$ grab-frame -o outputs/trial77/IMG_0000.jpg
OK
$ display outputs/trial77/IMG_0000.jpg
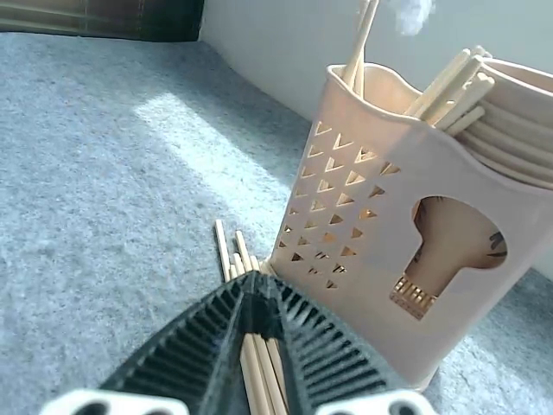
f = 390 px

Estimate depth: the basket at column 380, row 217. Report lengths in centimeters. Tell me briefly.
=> I'd estimate 22.2 centimeters.
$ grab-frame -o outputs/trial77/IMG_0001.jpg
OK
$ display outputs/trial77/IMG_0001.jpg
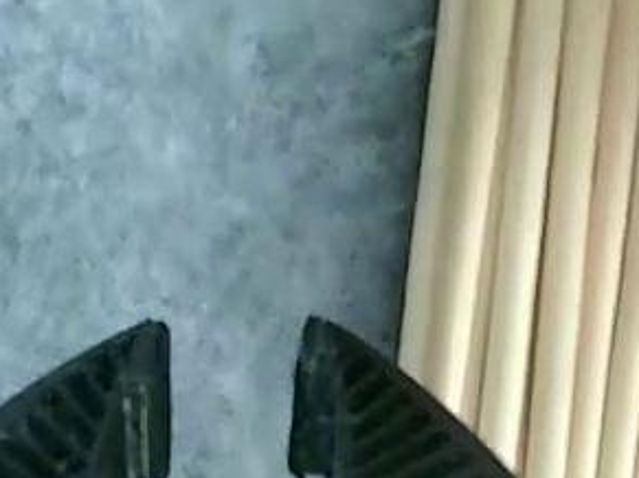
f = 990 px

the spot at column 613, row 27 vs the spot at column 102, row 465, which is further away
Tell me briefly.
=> The spot at column 613, row 27 is further away.
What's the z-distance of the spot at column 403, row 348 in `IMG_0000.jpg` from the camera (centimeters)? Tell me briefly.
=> Maybe 24.2 centimeters.
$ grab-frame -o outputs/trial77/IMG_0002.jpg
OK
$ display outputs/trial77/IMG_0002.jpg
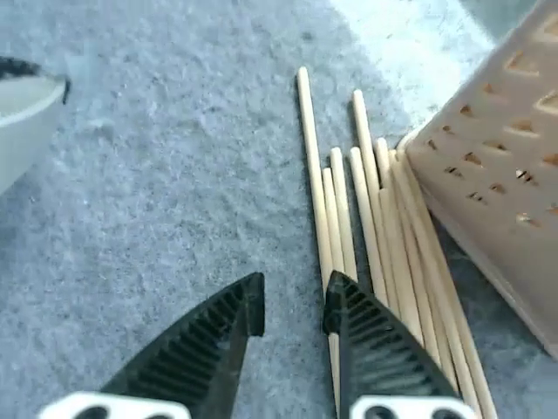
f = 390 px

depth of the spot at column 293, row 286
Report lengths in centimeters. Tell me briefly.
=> Looks like 18.6 centimeters.
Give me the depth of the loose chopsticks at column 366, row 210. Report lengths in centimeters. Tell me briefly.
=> Roughly 19.4 centimeters.
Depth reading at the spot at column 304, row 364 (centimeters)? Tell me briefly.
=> I'd estimate 17.7 centimeters.
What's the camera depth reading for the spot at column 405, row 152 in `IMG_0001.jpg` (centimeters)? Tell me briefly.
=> 14.7 centimeters from the camera.
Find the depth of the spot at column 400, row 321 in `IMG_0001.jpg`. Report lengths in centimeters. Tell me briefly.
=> It's about 15.3 centimeters away.
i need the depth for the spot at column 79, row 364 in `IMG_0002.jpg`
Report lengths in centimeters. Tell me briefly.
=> 16.7 centimeters, roughly.
